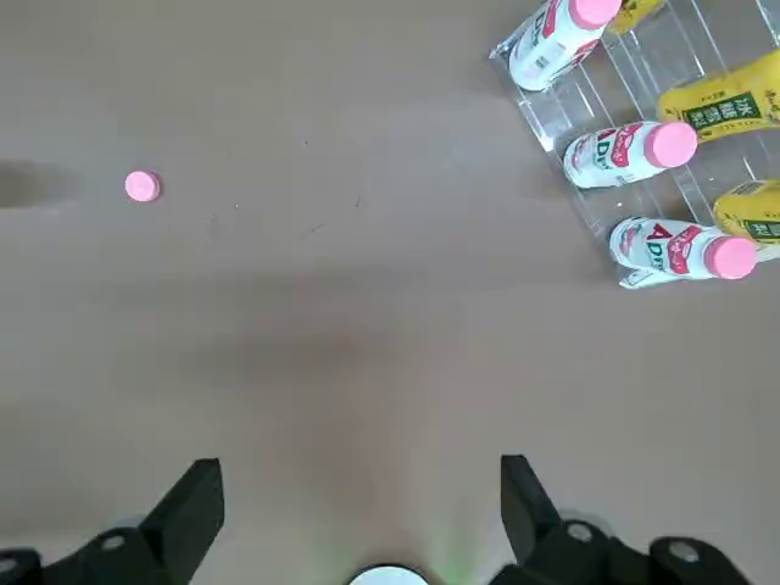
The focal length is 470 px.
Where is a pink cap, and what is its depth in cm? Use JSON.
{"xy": [670, 143], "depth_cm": 41.4}
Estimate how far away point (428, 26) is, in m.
0.581
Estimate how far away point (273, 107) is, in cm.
60.1
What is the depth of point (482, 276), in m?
0.643
